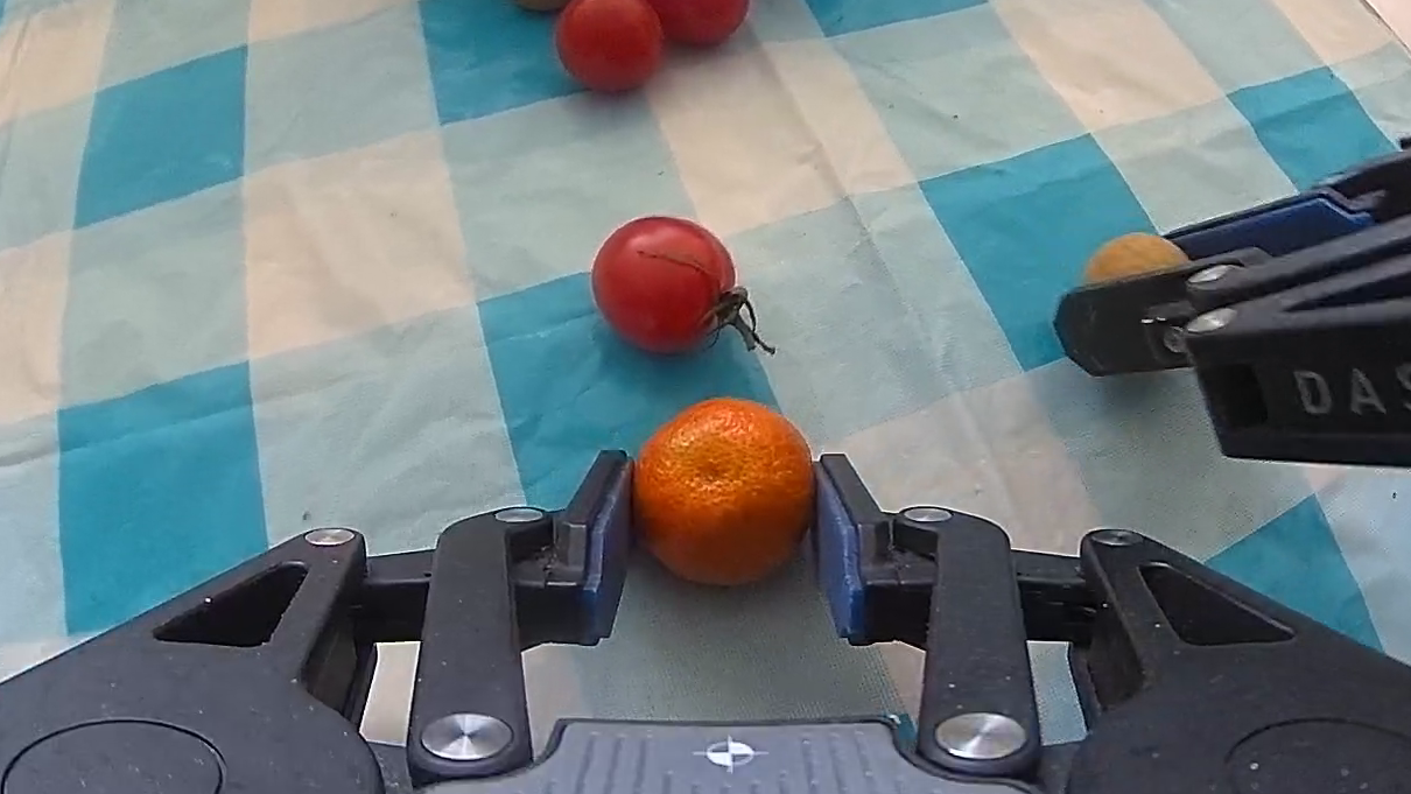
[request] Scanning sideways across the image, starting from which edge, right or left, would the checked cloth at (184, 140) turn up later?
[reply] right
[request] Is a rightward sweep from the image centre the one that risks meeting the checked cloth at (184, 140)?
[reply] no
